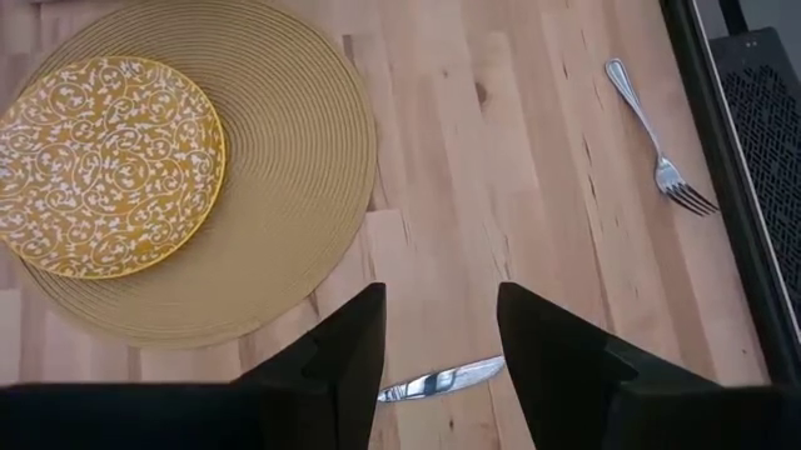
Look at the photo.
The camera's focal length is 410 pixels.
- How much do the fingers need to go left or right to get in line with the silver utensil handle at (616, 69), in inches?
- right 8.6 in
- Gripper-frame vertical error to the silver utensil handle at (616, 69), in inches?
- up 2.5 in
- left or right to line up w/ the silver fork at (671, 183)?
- right
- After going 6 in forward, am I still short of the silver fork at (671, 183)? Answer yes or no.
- yes
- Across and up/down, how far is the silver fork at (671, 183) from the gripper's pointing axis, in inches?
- right 10.4 in, down 1.8 in
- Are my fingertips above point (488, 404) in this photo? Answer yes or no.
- yes
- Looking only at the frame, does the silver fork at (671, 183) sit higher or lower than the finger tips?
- higher
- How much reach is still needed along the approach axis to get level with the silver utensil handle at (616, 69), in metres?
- about 0.375 m
